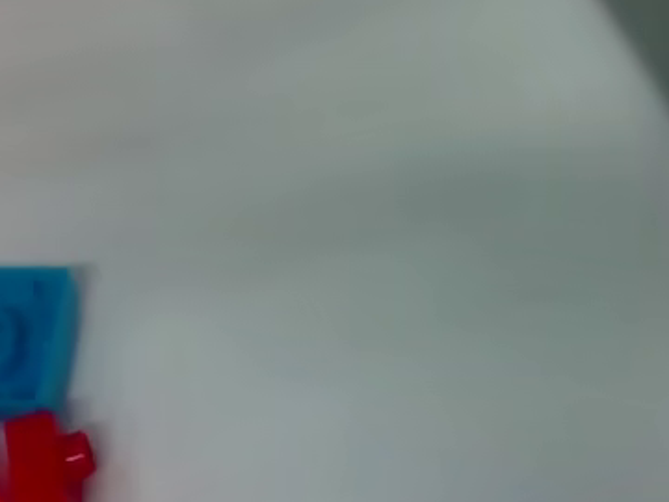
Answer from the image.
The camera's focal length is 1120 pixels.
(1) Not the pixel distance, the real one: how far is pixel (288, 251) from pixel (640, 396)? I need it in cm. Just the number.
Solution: 8.3
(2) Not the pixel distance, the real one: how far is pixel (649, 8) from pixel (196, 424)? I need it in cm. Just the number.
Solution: 13.4
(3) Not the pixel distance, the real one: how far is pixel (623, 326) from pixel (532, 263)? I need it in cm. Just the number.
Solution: 2.5
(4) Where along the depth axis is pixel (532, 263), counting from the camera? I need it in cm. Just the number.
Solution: 24.7
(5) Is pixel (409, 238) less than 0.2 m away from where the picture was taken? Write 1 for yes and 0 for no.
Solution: 0
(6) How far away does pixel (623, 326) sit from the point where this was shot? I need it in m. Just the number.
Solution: 0.237
